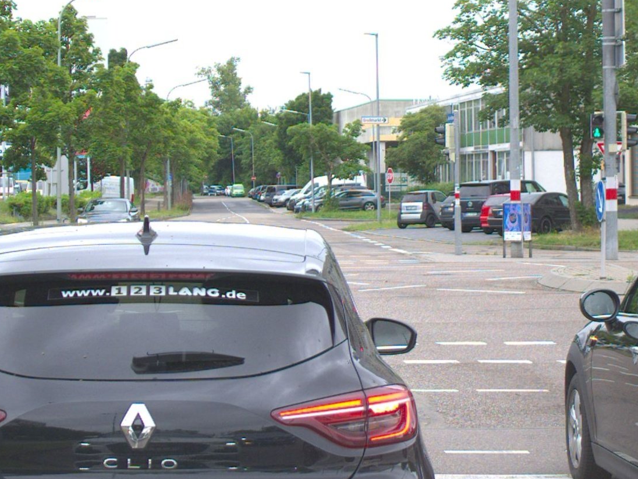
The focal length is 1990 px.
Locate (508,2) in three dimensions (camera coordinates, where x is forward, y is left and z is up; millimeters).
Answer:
(56567, -5349, 6660)

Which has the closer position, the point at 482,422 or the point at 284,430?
the point at 284,430

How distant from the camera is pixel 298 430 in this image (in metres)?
5.39

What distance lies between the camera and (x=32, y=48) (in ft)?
179

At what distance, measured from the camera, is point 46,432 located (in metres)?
5.35

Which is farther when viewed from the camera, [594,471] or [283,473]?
[594,471]

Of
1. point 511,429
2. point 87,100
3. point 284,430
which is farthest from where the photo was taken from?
point 87,100

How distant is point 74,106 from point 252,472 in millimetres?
62631

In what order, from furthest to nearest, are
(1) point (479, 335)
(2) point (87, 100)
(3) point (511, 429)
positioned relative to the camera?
1. (2) point (87, 100)
2. (1) point (479, 335)
3. (3) point (511, 429)

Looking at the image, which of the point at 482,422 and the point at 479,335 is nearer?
the point at 482,422

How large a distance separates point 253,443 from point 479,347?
49.5 ft

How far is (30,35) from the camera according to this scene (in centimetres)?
5440

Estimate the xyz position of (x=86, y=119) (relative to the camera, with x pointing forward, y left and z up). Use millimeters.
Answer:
(70298, 8228, 4207)

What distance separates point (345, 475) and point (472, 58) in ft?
180

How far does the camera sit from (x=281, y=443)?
532 cm

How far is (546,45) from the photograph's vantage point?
190ft

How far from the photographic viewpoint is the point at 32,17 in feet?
189

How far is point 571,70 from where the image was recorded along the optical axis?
182 feet

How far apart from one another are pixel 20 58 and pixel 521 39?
14.4 metres

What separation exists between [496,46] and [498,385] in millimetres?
44028

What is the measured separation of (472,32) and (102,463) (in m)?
53.5

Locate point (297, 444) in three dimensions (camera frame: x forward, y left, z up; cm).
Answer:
(535, 6, -54)

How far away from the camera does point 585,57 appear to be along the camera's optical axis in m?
55.5
